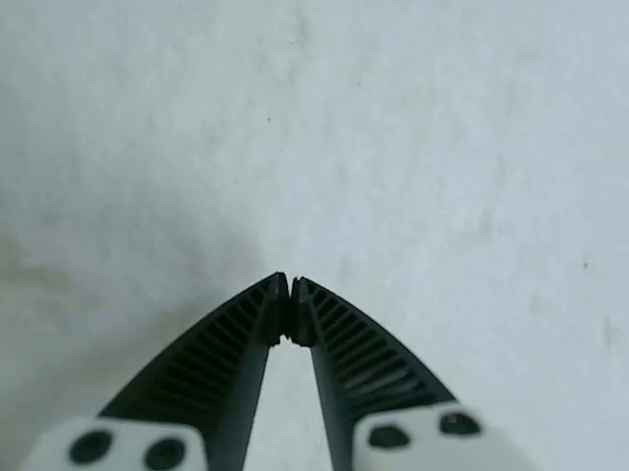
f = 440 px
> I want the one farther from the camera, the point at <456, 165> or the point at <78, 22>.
the point at <456, 165>
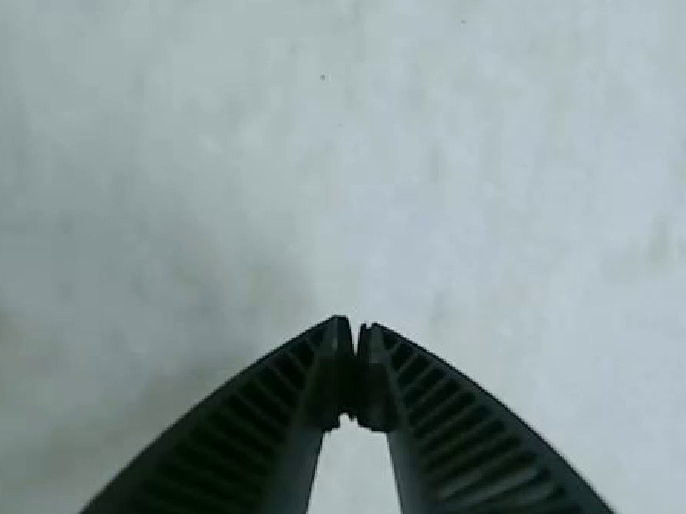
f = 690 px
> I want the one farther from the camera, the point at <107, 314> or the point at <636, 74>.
the point at <636, 74>
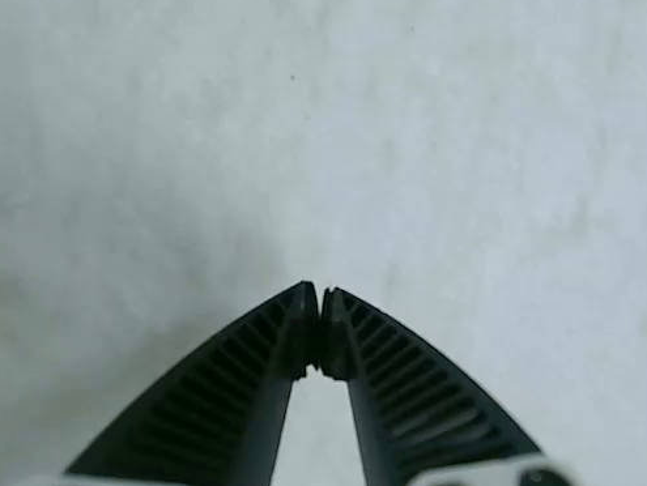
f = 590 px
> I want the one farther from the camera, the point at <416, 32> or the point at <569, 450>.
the point at <569, 450>
